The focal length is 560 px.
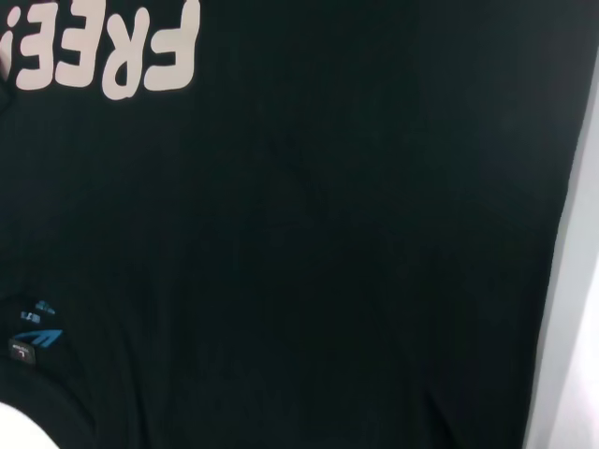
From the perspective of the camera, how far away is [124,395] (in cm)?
28.3

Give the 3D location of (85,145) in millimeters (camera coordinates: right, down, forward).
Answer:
(-126, -46, 329)

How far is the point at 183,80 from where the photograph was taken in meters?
0.297

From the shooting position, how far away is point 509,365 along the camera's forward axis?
198 millimetres

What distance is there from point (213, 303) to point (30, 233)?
144 millimetres

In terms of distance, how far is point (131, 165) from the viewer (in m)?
0.308

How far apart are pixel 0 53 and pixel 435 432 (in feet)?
1.191

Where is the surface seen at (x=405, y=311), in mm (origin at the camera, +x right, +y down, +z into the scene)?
(39, 33, 220)

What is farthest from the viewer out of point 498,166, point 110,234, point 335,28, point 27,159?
point 27,159

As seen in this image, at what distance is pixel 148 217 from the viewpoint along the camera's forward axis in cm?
29.5

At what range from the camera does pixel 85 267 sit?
311 millimetres

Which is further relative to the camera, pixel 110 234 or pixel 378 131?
pixel 110 234

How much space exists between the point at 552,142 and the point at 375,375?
10.8 cm

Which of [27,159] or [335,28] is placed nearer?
[335,28]

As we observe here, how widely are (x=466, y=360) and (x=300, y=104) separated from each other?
0.131 metres

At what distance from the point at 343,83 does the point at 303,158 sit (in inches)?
1.45

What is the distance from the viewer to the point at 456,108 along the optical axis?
0.728 ft

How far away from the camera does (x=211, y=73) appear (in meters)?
0.289

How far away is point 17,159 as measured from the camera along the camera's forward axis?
1.175 ft

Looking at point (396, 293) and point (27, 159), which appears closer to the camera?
point (396, 293)

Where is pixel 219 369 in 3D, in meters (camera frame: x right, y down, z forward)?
(-0.039, 0.066, 0.259)

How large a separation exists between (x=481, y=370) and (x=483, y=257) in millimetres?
40

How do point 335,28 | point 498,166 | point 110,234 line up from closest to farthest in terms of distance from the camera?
1. point 498,166
2. point 335,28
3. point 110,234
